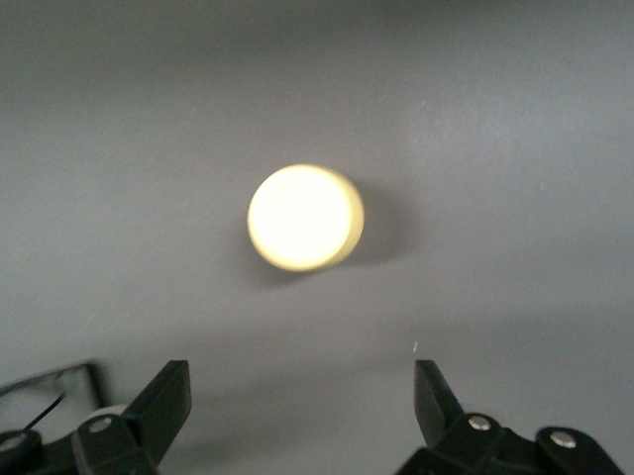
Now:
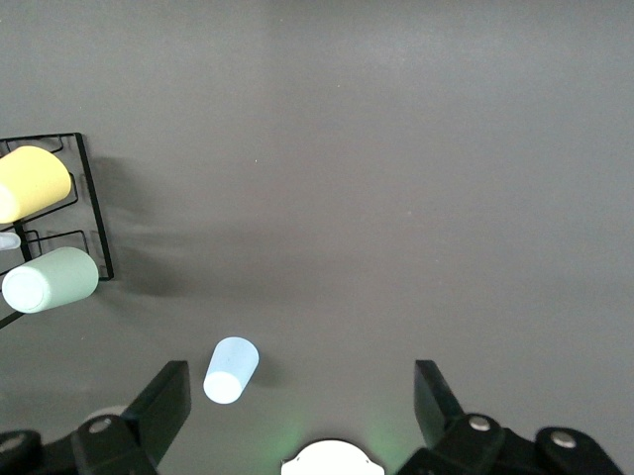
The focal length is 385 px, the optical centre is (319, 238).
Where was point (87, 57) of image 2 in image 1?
[106, 230]
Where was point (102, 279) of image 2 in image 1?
out of view
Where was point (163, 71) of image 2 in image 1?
[235, 225]
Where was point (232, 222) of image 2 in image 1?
[391, 462]
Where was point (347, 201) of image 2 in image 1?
[600, 379]
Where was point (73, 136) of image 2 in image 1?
[89, 364]
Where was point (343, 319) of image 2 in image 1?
out of view
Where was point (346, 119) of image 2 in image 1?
[567, 235]
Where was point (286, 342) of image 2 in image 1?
out of view
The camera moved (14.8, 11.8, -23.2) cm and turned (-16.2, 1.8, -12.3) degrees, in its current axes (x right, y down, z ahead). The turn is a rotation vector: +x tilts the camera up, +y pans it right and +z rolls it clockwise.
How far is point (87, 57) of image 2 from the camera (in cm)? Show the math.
In image 1: (106, 230)
Lens distortion: small
Without the rotation = (106, 230) rotated by (16.2, -1.8, 12.3) degrees = (95, 65)
Disparity in x = 95 - 87 = 8 px, too small to triangulate
Depth by eye ~ 51.0 cm
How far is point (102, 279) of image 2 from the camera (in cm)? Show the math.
In image 1: out of view, so can't triangulate
Depth by eye ~ 60.7 cm
